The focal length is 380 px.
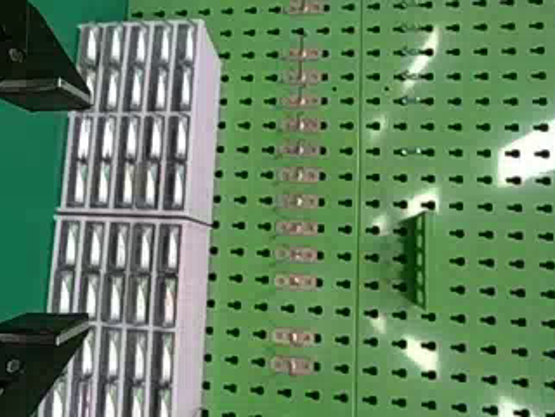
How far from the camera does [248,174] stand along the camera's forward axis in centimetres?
73.3

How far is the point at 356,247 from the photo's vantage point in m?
0.702

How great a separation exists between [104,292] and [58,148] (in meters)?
0.247

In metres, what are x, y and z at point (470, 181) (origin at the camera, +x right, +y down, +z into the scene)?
(0.353, -0.049, 0.704)

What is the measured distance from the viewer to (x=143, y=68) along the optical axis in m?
0.610

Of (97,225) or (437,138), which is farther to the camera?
(437,138)

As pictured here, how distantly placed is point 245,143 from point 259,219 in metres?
0.155

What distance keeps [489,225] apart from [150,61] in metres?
0.657

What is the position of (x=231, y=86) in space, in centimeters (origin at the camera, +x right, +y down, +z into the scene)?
(-9.5, -24.9, 76.1)

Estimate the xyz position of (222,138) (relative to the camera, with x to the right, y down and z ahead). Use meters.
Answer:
(-0.111, -0.141, 0.748)

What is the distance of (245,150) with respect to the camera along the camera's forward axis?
75.8 centimetres

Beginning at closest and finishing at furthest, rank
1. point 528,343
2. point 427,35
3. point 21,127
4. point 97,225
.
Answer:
point 21,127, point 97,225, point 528,343, point 427,35

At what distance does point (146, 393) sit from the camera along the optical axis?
1.739ft

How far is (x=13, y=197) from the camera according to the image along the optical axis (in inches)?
19.57

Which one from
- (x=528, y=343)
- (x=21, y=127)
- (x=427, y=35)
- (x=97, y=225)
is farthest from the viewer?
(x=427, y=35)

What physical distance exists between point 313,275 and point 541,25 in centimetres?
64.7

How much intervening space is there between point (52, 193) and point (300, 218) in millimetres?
429

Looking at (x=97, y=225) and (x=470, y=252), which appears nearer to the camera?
(x=97, y=225)

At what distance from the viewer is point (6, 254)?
484 millimetres

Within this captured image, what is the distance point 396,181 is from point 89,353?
59.7cm

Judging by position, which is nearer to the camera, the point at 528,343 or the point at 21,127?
the point at 21,127

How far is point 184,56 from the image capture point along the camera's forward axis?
1.998ft

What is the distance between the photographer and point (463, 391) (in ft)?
2.155
